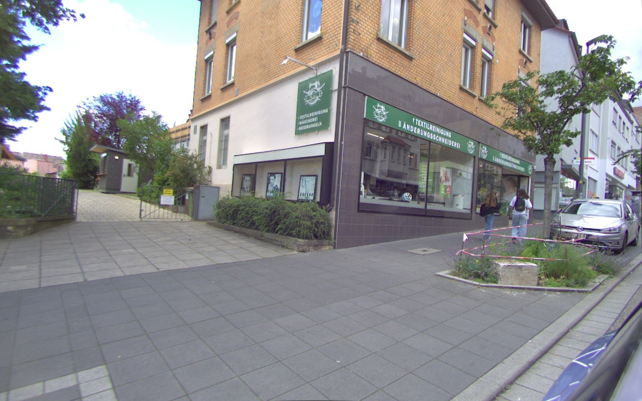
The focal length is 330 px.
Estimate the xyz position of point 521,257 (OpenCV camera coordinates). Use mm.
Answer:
(4292, 1222, 6964)

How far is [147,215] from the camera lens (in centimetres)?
1165

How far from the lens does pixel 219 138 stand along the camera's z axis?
13940mm

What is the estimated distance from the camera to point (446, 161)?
531 inches

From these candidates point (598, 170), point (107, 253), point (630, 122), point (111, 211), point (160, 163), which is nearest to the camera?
point (107, 253)

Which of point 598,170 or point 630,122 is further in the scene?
point 630,122

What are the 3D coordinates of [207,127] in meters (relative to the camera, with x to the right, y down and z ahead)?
(-4.94, -3.01, 14.99)

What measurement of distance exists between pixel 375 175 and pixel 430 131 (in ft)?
7.04

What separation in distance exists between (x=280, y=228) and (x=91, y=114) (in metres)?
26.9

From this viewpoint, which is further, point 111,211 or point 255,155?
point 111,211

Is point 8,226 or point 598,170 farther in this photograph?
point 598,170

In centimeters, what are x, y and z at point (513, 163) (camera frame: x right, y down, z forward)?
(869, -139, 1467)

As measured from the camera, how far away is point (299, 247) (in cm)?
751

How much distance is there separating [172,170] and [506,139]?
14102 mm

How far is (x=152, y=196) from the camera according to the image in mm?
15311

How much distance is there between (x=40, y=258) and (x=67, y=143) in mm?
40376

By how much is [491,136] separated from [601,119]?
2131 cm

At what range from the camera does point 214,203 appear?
1060 centimetres

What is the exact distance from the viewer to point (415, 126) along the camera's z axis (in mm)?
9865

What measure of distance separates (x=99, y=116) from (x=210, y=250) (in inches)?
1115

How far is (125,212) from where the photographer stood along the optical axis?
38.9 feet

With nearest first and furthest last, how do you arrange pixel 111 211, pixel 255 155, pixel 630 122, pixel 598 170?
pixel 255 155
pixel 111 211
pixel 598 170
pixel 630 122

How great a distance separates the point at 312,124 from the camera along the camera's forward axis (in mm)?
9008
